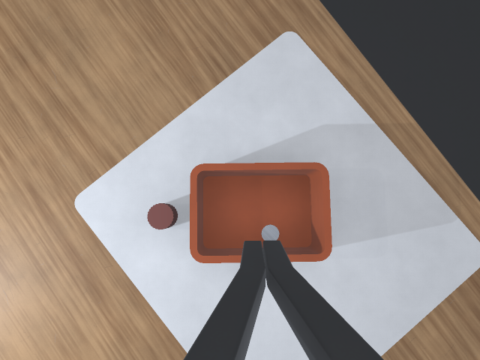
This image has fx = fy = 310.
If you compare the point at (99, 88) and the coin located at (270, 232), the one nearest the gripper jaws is the coin located at (270, 232).
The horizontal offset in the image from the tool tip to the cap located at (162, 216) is 4 inches to the left.
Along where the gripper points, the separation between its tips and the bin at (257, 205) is 9 inches.
